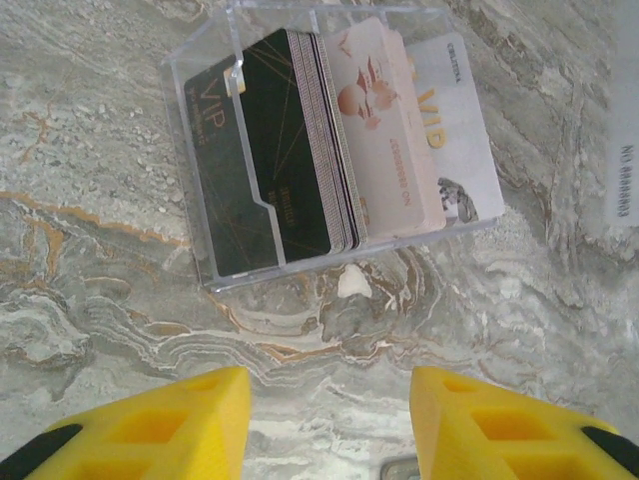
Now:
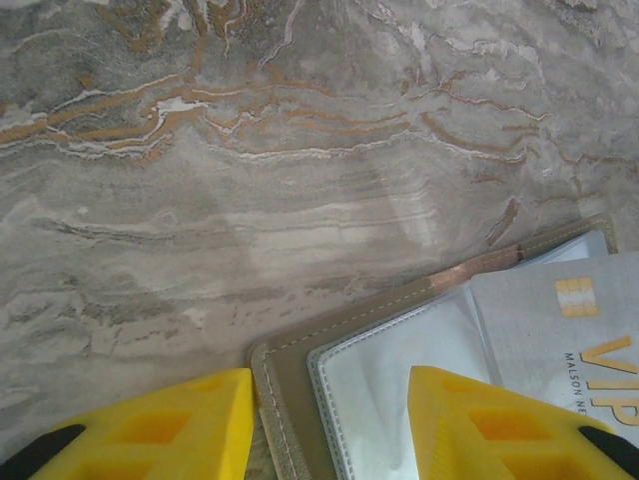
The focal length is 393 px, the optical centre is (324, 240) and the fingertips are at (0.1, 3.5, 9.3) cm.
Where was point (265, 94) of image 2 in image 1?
[415, 342]
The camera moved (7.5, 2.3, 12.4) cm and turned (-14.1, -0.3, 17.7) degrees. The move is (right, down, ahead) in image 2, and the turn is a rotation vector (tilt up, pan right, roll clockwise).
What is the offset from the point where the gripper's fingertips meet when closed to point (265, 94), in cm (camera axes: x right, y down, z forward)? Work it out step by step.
In image 1: (415, 342)
Lens distortion: small
Without the rotation = (415, 342) rotated by (14.1, 0.3, -17.7) degrees = (426, 213)
Shift in x = 426 - 265 = 161 px
Pixels from centre = 426 - 324 = 102 px
Depth = (focal length · move right - pixels from centre · move ahead) / shift = (393 · 7.5 - 102 · 12.4) / 161 = (2947.5 - 1264.8) / 161 = 1682.7 / 161 = 10.5 cm
Right of the camera = (x - centre x) · depth / focal length = (265 - 324) · 10.5 / 393 = -1.6 cm
Down from the camera = (y - centre y) · depth / focal length = (94 - 240) · 10.5 / 393 = -3.9 cm
From the fingertips = (right, down, depth) - fingertips = (-1.6, -3.9, 10.5) - (0.1, 3.5, 9.3) = (-1.7, -7.4, 1.2) cm
Is that point where the fingertips would close? no
